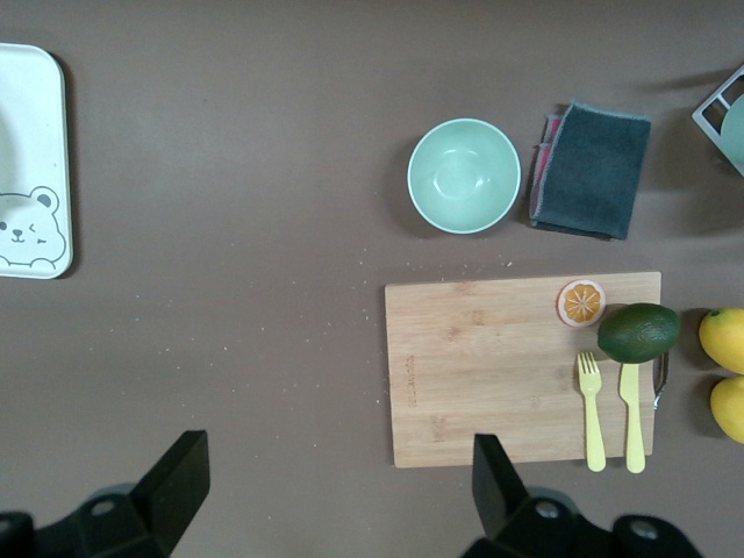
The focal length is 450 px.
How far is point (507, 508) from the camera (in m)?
0.11
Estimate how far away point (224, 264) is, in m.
0.55
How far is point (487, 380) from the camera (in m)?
0.55
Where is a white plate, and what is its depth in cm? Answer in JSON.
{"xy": [35, 177], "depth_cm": 53.4}
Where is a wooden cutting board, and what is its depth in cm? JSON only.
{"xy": [481, 351], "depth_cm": 54.6}
